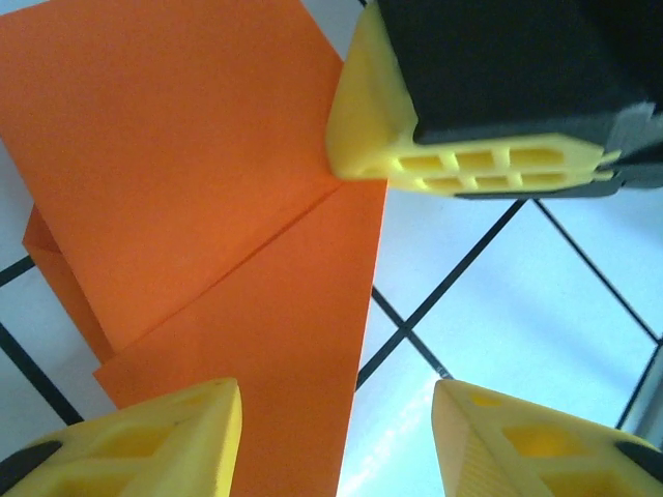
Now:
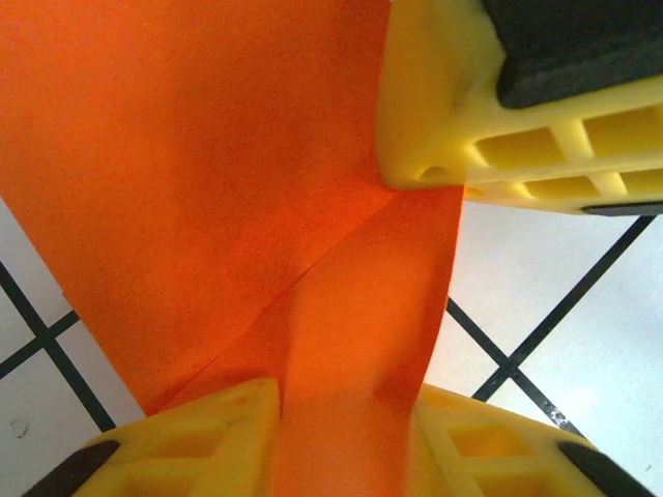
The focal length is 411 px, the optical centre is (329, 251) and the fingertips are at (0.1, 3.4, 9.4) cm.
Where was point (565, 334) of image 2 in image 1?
[447, 303]
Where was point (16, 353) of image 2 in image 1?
out of view
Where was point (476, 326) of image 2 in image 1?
[382, 296]
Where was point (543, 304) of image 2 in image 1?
[433, 279]
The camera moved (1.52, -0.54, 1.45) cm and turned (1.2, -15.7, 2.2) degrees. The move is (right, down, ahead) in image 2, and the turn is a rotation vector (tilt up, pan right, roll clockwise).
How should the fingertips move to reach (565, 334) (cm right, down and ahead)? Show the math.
Same point in image 1: (447, 303)
Lens distortion: small, but the point shifts too little to triangulate reliably
Depth ≈ 13.0 cm
Right of the camera = (x − centre x) × depth / focal length = (565 − 329) × 13.0 / 411 = 7.5 cm
Down from the camera = (y − centre y) × depth / focal length = (334 − 251) × 13.0 / 411 = 2.6 cm
From the fingertips = (right, down, depth) − fingertips = (7.5, 2.6, 13.0) − (0.1, 3.4, 9.4) = (7.4, -0.8, 3.6) cm
Between the fingers? no
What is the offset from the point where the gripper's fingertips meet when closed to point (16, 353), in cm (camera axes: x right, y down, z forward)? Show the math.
Same point in image 1: out of view, so can't triangulate
Depth ≈ 12.1 cm
Right of the camera ≈ -9.4 cm
Down from the camera ≈ 3.1 cm
From the fingertips = (right, down, depth) − fingertips = (-9.4, 3.1, 12.1) − (0.1, 3.4, 9.4) = (-9.5, -0.3, 2.7) cm
Between the fingers? no
